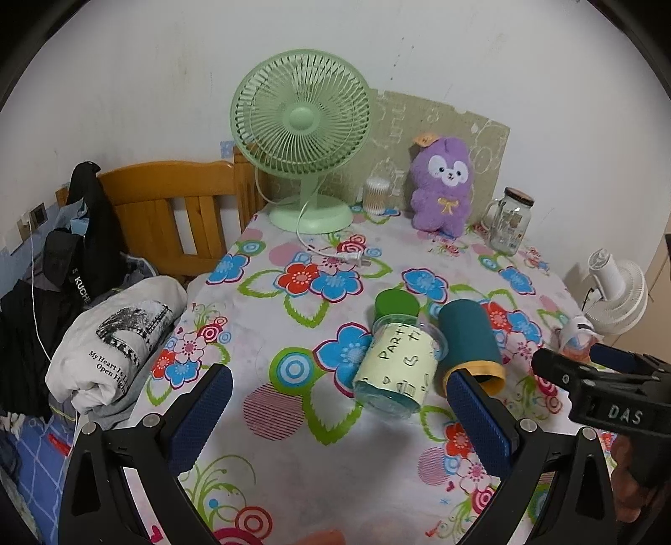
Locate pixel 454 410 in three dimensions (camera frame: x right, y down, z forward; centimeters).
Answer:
(5.2, 5.3, 9.8)

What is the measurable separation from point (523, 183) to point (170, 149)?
92.6 centimetres

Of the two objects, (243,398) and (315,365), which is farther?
(315,365)

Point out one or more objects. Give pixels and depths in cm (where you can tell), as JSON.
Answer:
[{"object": "purple plush toy", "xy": [443, 184], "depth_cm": 45.6}, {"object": "glass jar mug", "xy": [508, 220]}, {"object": "wooden headboard", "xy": [167, 209], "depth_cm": 58.8}, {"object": "small green cup", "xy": [394, 306], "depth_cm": 26.8}, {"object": "cotton swab box", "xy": [375, 195], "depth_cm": 53.1}, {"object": "green fan", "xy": [302, 138], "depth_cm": 31.9}]

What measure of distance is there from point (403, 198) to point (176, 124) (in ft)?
2.006

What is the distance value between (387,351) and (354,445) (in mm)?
89

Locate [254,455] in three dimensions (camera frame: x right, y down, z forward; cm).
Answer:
(-7.0, 13.8, 17.8)

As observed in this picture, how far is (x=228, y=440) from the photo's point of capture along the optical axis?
185 millimetres

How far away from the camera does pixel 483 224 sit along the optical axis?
549 millimetres

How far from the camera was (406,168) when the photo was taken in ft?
1.743

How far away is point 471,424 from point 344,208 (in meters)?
0.495

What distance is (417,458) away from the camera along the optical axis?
0.607 feet

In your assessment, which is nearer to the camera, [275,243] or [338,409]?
[338,409]

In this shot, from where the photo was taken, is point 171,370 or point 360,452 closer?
point 360,452

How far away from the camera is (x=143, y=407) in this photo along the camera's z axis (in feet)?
0.616

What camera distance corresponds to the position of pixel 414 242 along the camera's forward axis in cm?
47.4

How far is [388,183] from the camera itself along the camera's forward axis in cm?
52.5

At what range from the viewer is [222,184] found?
537mm
